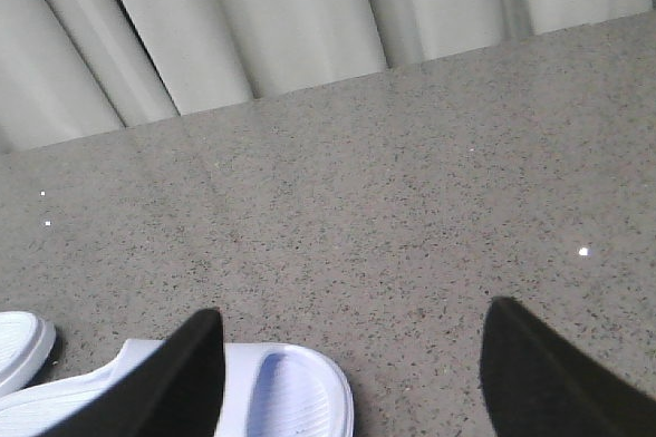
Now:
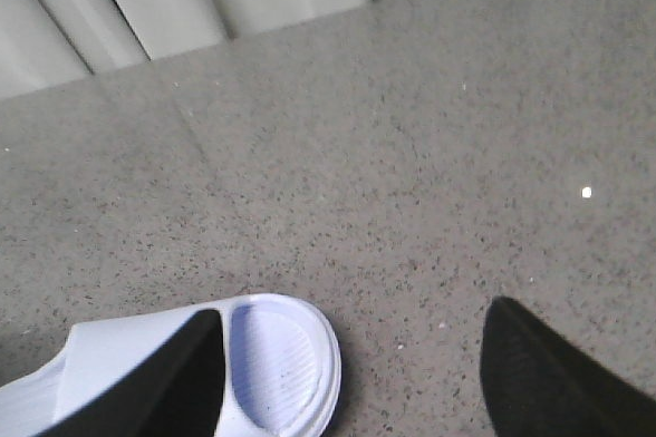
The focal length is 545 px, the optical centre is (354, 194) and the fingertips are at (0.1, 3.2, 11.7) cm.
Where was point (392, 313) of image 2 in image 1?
[400, 358]
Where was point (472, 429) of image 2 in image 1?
out of view
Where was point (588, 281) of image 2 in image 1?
[583, 334]
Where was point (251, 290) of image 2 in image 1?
[269, 332]
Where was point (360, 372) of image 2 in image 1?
[369, 412]
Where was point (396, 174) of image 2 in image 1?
[407, 228]
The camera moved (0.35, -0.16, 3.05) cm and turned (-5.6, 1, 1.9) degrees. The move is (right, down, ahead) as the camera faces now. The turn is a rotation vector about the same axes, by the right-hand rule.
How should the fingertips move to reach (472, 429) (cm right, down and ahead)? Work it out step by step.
In image 1: out of view, so can't triangulate
Depth ≈ 24.4 cm
Right of the camera = (x − centre x) × depth / focal length = (472 − 354) × 24.4 / 545 = 5.3 cm
Down from the camera = (y − centre y) × depth / focal length = (429 − 194) × 24.4 / 545 = 10.5 cm
From the fingertips = (right, down, depth) − fingertips = (5.3, 10.5, 24.4) − (0.1, 3.2, 11.7) = (5.2, 7.3, 12.7) cm
Between the fingers? no
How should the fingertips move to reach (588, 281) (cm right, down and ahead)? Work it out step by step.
In image 1: (583, 334)
Lens distortion: small
Corrected for the turn = (583, 334) rotated by (5.6, -1, -1.9) degrees = (571, 270)
Disparity in x = 571 − 588 = -17 px
Pixels from centre = 571 − 354 = 217 px
Depth = (focal length × move right − pixels from centre × move ahead) / disparity = (545 × 0.35 − 217 × 3.05) / (-17) = (190.75 − 661.85) / (-17) = -471.1 / (-17) = 27.7 cm
Right of the camera = (x − centre x) × depth / focal length = (588 − 354) × 27.7 / 545 = 11.9 cm
Down from the camera = (y − centre y) × depth / focal length = (281 − 194) × 27.7 / 545 = 4.4 cm
From the fingertips = (right, down, depth) − fingertips = (11.9, 4.4, 27.7) − (0.1, 3.2, 11.7) = (11.8, 1.2, 16.0) cm
Between the fingers? no
